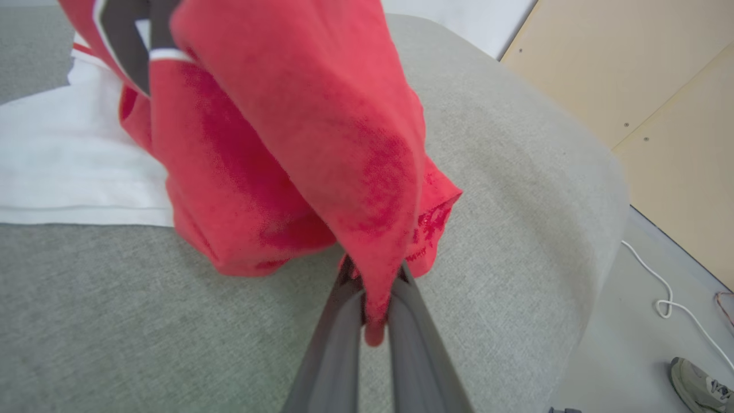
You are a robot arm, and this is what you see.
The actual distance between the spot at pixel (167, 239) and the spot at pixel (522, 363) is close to 0.19 meters.
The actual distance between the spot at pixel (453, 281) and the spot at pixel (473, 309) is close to 0.02 meters.
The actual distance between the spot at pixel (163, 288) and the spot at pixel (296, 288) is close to 0.05 meters.
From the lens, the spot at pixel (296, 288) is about 0.13 meters away.
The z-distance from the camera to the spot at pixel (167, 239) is 0.13 meters.
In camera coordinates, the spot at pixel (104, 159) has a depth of 0.14 meters.
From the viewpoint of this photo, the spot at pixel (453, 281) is 0.17 meters away.
